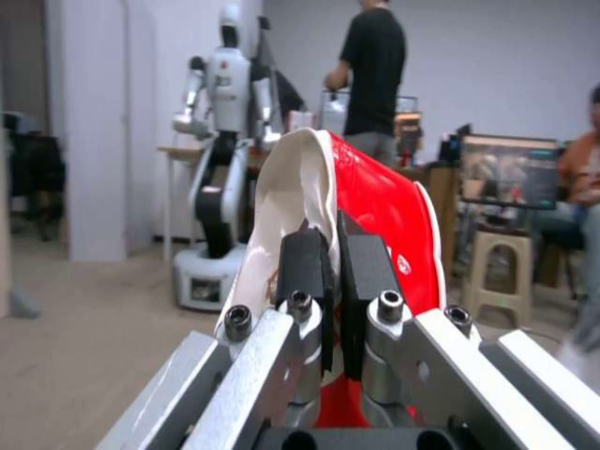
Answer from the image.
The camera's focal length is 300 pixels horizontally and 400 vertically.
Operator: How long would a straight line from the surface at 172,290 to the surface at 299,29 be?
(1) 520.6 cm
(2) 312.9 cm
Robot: 2
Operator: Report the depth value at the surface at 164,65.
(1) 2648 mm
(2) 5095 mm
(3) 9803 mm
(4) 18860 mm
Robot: 1
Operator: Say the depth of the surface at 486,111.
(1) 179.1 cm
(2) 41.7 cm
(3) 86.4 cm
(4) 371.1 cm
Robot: 4
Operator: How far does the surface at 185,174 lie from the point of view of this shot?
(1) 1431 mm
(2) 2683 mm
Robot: 2
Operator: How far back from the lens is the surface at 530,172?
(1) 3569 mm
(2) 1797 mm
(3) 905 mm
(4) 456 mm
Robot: 2
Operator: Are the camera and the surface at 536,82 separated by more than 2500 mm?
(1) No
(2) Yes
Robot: 2
